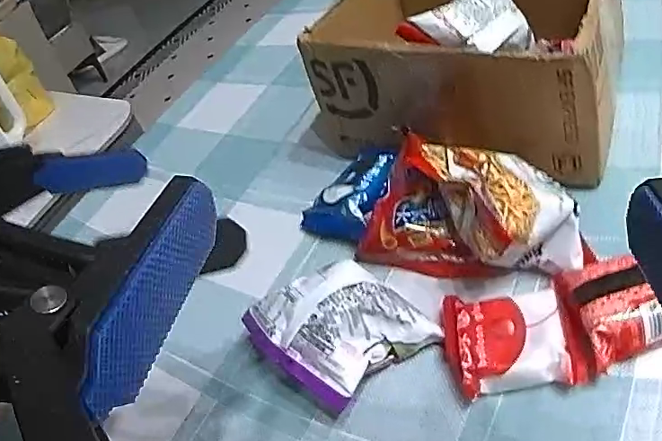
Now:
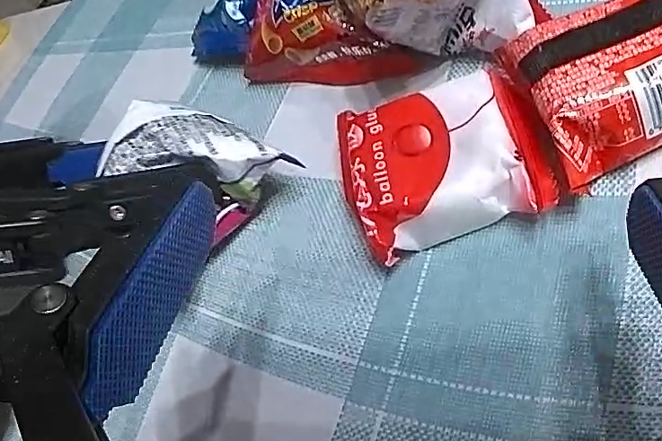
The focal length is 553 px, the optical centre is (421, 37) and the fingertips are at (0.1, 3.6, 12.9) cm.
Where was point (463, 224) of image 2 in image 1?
[524, 382]
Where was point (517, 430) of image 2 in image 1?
out of view
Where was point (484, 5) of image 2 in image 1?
[551, 244]
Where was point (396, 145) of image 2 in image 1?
[491, 329]
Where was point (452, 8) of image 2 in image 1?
[531, 246]
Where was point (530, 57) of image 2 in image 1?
[581, 288]
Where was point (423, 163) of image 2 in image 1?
[508, 343]
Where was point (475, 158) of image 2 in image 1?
[541, 345]
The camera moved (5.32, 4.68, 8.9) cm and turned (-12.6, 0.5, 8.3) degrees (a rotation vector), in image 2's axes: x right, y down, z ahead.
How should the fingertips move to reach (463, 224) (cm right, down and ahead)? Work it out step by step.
In image 1: (524, 382)
Lens distortion: too large to triangulate
Estimated depth ≈ 15.5 cm
Right of the camera ≈ 1.2 cm
Down from the camera ≈ 5.5 cm
From the fingertips = (right, down, depth) − fingertips = (1.2, 5.5, 15.5) − (0.1, 3.6, 12.9) = (1.1, 1.9, 2.6) cm
Would closing now pinch that exact spot? no
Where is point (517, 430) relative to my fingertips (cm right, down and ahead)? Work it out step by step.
In image 1: out of view, so can't triangulate
Estimated depth ≈ 11.2 cm
Right of the camera ≈ 2.4 cm
Down from the camera ≈ 9.9 cm
From the fingertips = (right, down, depth) − fingertips = (2.4, 9.9, 11.2) − (0.1, 3.6, 12.9) = (2.3, 6.3, -1.7) cm
Would closing now pinch that exact spot? no
